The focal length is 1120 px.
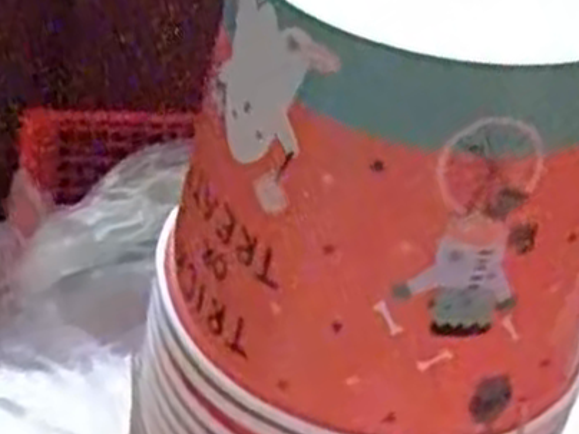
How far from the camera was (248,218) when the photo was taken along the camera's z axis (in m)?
0.354

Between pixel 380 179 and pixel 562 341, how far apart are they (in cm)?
9.6

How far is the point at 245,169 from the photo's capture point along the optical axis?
347mm

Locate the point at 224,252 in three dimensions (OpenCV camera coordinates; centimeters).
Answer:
(-2.2, 1.2, 37.0)

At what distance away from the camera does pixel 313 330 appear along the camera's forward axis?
1.169 feet

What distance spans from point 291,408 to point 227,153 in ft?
0.287

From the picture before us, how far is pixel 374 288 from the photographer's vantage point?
340mm

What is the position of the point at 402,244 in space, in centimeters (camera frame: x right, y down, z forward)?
(3.3, 0.8, 33.2)

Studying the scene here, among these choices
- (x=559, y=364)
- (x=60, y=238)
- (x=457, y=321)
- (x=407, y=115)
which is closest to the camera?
(x=407, y=115)

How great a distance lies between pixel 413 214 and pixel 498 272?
0.033 meters

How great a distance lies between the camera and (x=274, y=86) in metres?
0.333

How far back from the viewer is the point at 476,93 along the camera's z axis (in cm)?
30.3

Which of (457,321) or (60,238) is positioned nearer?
(457,321)

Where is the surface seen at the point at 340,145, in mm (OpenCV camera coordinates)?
(15, -21, 326)

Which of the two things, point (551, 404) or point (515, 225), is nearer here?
point (515, 225)

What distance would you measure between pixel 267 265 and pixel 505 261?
0.247 feet

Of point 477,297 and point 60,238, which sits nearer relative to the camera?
point 477,297

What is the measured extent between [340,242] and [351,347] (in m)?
0.035

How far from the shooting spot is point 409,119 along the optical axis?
0.313 meters

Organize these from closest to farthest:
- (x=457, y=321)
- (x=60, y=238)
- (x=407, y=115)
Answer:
(x=407, y=115) → (x=457, y=321) → (x=60, y=238)

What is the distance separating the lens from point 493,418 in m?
0.371

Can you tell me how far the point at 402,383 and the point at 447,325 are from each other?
25 mm

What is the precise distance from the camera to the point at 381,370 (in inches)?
13.90
